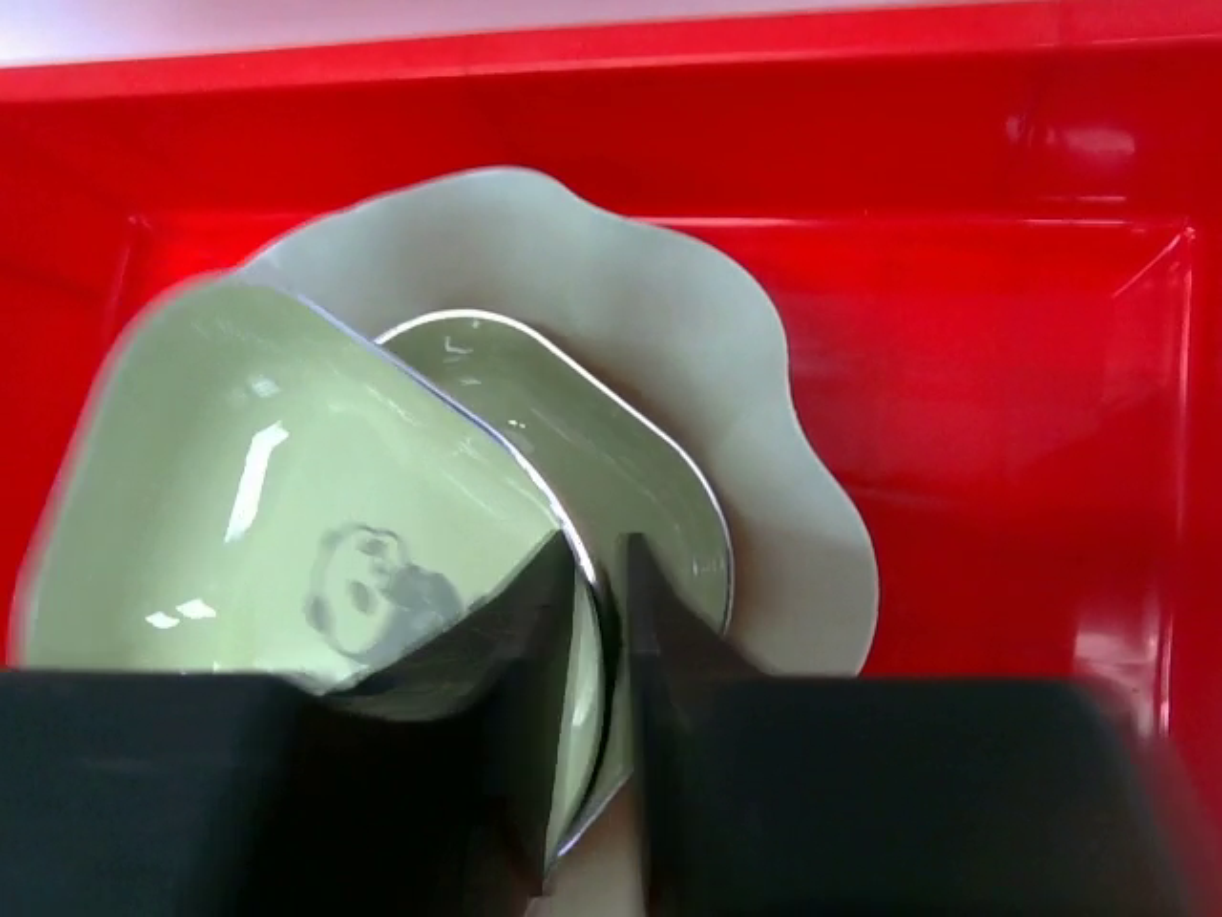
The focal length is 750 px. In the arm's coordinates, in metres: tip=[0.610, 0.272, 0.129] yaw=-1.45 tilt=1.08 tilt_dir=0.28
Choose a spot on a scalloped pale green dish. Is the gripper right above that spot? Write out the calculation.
Scalloped pale green dish: at (764, 383)
Spot straight below the gripper: (695, 567)
Gap right in the image: about 0.031 m
Gap up in the image: about 0.040 m
Image right, in the arm's axes = (cos(yaw), sin(yaw)) = (cos(-1.45), sin(-1.45)) = (0.121, -0.993)
Image up, in the arm's axes = (-sin(yaw), cos(yaw)) = (0.993, 0.121)
Move = gap right * image right + gap up * image up = 0.031 * (0.121, -0.993) + 0.040 * (0.993, 0.121) = (0.043, -0.026) m
Goal = tip + move = (0.610, 0.272) + (0.043, -0.026) = (0.653, 0.246) m
Length of the move = sqrt(0.043^2 + (-0.026)^2) = 0.050 m
Lined up (within 0.02 m)? 0.050 >= 0.02, so no
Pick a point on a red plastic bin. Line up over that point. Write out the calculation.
Red plastic bin: at (993, 287)
Spot straight below the gripper: (695, 567)
Gap right in the image: about 0.094 m
Gap up in the image: about 0.082 m
Image right, in the arm's axes = (cos(yaw), sin(yaw)) = (cos(-1.45), sin(-1.45)) = (0.121, -0.993)
Image up, in the arm's axes = (-sin(yaw), cos(yaw)) = (0.993, 0.121)
Move = gap right * image right + gap up * image up = 0.094 * (0.121, -0.993) + 0.082 * (0.993, 0.121) = (0.093, -0.083) m
Goal = tip + move = (0.610, 0.272) + (0.093, -0.083) = (0.703, 0.189) m
Length of the move = sqrt(0.093^2 + (-0.083)^2) = 0.125 m
Lined up already (within 0.02 m)? 0.125 >= 0.02, so no
